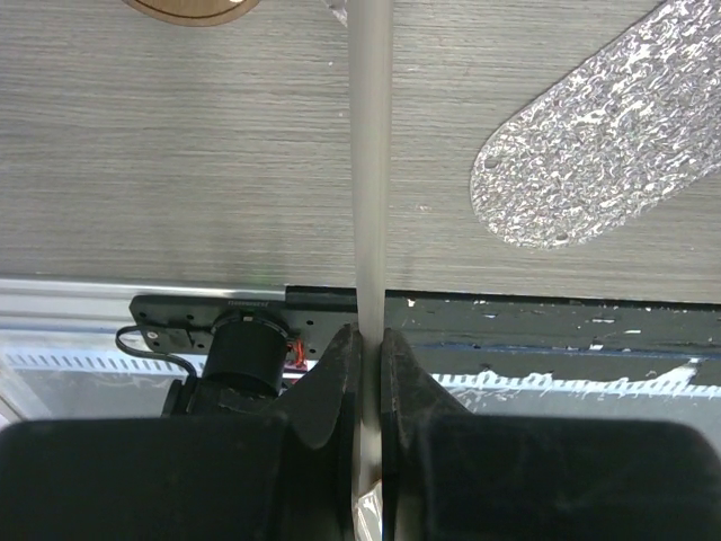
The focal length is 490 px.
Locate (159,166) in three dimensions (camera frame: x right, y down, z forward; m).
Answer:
(-0.129, -0.067, 0.318)

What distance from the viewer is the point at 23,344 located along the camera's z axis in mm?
462

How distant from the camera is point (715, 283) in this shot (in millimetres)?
367

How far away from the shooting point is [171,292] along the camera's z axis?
40.6 centimetres

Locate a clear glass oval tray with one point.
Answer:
(666, 124)

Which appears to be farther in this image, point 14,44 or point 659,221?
point 659,221

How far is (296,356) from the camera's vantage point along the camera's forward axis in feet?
1.432

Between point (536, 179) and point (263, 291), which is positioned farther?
point (263, 291)

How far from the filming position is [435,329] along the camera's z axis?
0.422 m

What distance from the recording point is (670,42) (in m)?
0.244

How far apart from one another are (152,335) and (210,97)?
0.240 meters

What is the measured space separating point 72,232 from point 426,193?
26.0 cm

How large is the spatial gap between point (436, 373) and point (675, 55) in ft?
1.032

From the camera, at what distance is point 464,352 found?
17.19 inches

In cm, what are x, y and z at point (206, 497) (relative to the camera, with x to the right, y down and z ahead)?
(-1.0, 1.4, 3.1)

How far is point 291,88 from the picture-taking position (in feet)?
0.904

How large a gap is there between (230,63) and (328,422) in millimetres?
246

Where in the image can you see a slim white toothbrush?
(371, 169)

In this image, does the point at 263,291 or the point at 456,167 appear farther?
the point at 263,291
